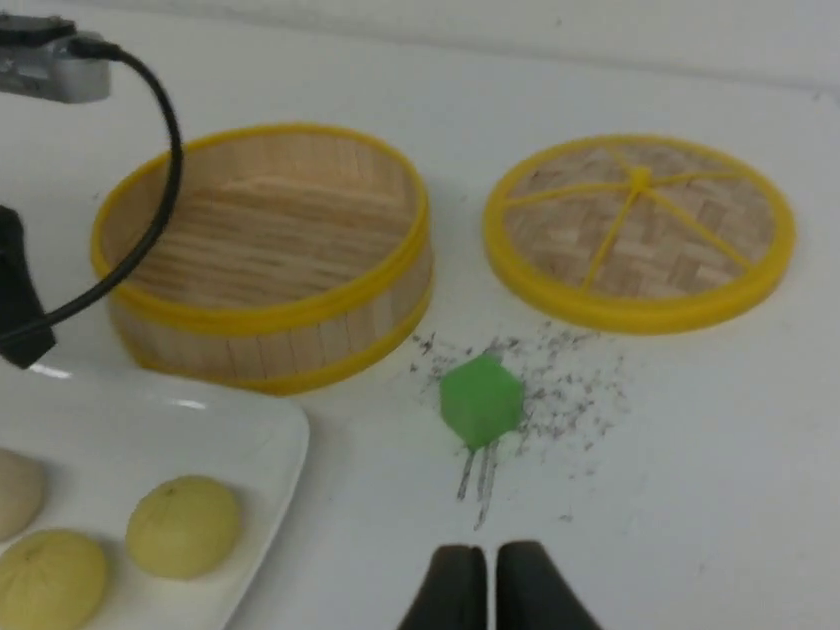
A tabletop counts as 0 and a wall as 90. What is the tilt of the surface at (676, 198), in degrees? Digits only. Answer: 9
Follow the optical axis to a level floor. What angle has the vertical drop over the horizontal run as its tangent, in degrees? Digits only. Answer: 40
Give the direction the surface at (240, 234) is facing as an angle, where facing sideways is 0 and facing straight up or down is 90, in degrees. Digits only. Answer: 89
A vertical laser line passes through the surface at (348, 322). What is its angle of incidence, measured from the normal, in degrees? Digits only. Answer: 89
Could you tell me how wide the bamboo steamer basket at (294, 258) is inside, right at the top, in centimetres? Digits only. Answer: 21
